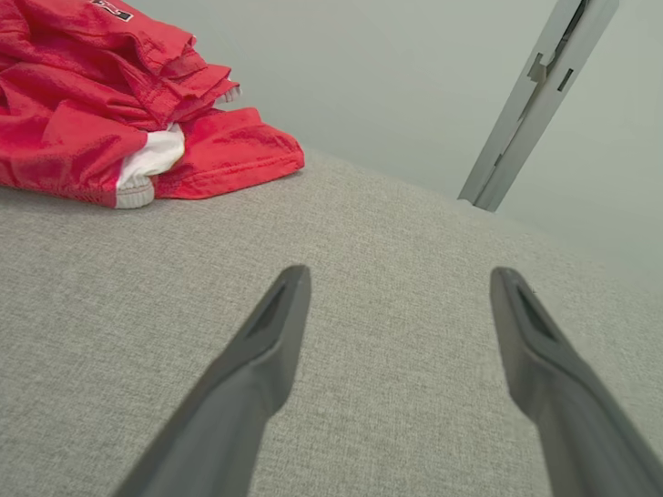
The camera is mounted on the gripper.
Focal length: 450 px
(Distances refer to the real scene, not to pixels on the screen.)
From point (412, 33) to point (376, 218) it is 0.401 m.
From point (605, 307) to point (46, 239) it is 0.404 m.
From point (411, 339) to point (93, 166) it is 0.208 m.
